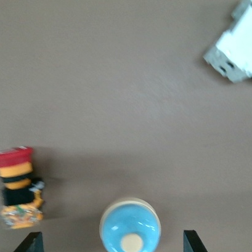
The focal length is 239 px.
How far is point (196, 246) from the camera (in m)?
0.13
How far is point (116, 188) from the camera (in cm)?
25.8
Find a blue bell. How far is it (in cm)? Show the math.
Location: (129, 229)
Edge pixels: (99, 229), (161, 229)
Apparent span = 161 - 99 = 62 px
Actual span ≈ 6.2 cm
Depth = focal length * actual span / apparent span = 239 * 6.2 / 62 = 23.9 cm
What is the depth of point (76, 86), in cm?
24.8
